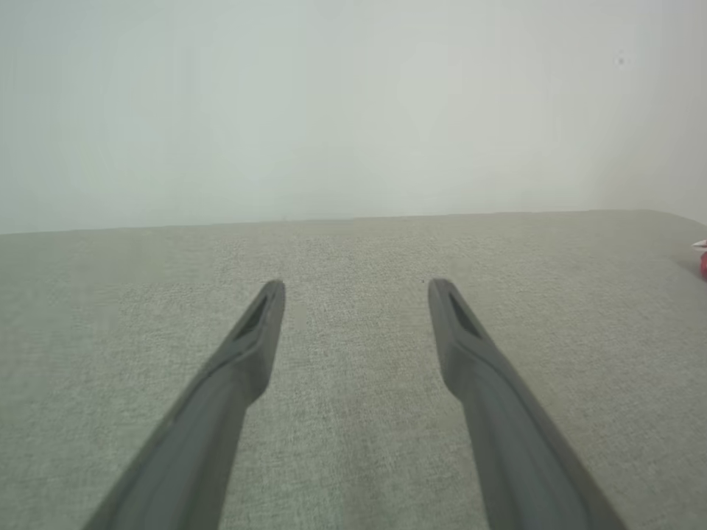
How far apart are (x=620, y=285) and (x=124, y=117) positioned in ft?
1.833

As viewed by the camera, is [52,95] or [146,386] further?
[52,95]

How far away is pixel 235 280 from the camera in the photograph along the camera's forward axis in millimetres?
255

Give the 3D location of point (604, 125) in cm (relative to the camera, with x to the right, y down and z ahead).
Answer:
(43.5, -24.3, 61.1)

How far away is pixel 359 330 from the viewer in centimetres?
21.7

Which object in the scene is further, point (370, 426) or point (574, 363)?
point (574, 363)

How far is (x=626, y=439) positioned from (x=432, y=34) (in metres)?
0.502

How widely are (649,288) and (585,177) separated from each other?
0.440 metres

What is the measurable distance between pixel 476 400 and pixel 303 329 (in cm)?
15.3

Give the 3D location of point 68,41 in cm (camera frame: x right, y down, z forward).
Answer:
(-31.4, -24.8, 38.3)

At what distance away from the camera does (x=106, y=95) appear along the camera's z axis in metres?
0.416

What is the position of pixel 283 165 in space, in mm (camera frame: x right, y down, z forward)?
(-99, -141, 509)

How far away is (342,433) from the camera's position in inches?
6.33

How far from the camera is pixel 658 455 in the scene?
165mm

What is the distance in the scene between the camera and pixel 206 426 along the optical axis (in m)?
0.061

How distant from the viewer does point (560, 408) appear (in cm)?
18.2

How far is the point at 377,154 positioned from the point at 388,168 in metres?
0.029

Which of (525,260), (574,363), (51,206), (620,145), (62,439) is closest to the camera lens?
(62,439)

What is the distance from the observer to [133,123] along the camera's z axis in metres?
0.437

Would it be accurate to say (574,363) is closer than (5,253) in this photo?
Yes

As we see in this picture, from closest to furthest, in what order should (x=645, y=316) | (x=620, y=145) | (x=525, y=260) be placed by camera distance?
(x=645, y=316) < (x=525, y=260) < (x=620, y=145)

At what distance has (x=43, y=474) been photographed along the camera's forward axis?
0.440 feet

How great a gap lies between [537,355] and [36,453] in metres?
0.258
